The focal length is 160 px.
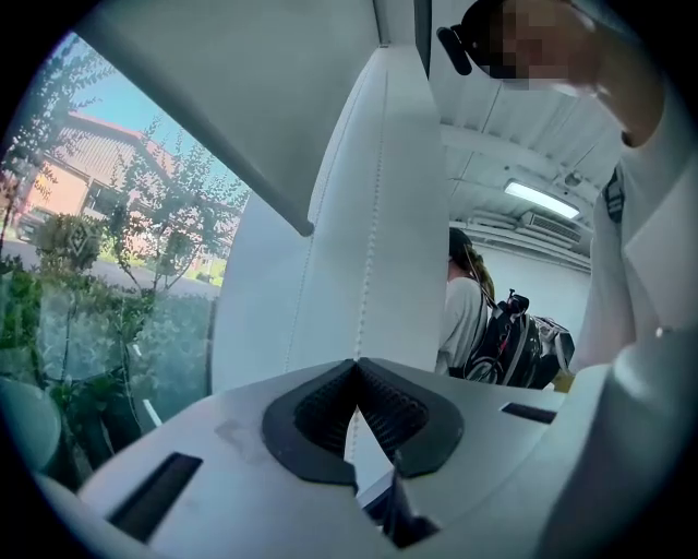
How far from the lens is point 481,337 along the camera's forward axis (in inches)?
17.78

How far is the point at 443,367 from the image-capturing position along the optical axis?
0.509 metres

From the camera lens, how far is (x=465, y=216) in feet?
7.242

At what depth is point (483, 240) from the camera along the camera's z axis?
6.983 ft

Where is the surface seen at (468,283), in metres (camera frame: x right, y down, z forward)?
(0.393, 0.015, 0.482)

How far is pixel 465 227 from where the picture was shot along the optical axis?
6.325ft

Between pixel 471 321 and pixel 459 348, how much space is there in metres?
0.101

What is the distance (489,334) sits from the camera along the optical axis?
43.8 cm

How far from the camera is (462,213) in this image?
2144 millimetres

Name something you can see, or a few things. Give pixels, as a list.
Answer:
- bead chain [370, 250]

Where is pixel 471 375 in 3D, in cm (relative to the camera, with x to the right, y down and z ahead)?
(40.6, 32.3, 43.3)

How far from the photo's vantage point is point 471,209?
6.497 ft
